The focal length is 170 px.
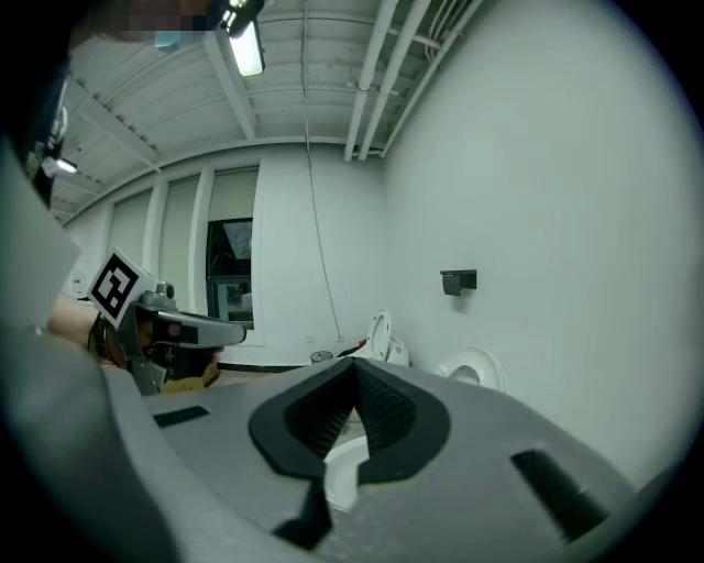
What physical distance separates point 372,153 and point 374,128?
1.429ft

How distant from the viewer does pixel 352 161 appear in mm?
1853

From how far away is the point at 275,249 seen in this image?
1681 millimetres

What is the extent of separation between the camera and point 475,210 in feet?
2.309

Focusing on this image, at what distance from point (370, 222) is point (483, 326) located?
4.993ft

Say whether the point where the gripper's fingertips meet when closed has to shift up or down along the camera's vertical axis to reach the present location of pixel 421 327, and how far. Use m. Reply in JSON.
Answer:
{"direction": "down", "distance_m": 0.358}

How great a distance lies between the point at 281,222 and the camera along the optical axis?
66.82 inches

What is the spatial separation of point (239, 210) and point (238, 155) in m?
0.749

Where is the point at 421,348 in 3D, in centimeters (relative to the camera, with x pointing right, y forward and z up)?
(53.1, 120.4, -58.3)

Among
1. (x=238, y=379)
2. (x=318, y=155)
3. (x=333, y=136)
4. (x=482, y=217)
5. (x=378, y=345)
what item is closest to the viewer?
(x=482, y=217)

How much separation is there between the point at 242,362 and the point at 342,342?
119.3cm

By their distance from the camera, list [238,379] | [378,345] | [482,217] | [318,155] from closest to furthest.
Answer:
[482,217], [378,345], [238,379], [318,155]

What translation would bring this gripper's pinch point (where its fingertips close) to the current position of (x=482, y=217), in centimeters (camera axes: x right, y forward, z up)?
(62.7, 56.3, 33.3)

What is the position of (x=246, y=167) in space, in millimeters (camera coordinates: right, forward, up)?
(-1427, 1746, 1418)

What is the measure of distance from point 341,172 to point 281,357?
2.278 metres

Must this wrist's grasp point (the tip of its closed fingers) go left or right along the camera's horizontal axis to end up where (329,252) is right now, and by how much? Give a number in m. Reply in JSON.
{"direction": "left", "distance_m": 0.268}

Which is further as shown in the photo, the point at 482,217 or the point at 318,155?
the point at 318,155

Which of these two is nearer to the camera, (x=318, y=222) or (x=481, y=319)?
(x=481, y=319)

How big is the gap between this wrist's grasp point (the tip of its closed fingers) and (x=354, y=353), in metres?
1.369

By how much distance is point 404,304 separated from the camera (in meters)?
1.514

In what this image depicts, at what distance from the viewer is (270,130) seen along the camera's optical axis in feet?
4.778

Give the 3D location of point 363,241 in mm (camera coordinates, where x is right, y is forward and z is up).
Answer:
(97, 1835, 374)

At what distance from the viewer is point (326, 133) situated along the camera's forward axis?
1596mm

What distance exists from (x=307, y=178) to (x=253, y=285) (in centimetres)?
136.0

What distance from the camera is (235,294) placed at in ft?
5.982

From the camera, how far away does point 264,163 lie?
5.469 ft

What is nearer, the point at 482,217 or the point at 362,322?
the point at 482,217
